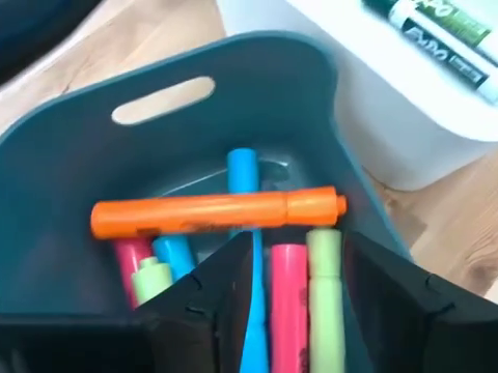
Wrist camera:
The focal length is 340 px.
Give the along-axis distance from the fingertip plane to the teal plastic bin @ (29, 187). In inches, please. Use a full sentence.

Only counting the approach direction, the teal plastic bin @ (29, 187) is forward of the fingertip plane by 1.0 inches.

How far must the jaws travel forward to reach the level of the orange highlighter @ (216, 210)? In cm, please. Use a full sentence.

To be level with the orange highlighter @ (216, 210), the gripper must still advance 4.6 centimetres.

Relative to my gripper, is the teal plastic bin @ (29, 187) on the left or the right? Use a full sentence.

The side of the gripper that the teal plastic bin @ (29, 187) is on is the left.

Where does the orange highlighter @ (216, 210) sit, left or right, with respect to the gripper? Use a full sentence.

To grasp the orange highlighter @ (216, 210), the jaws have to slide left.

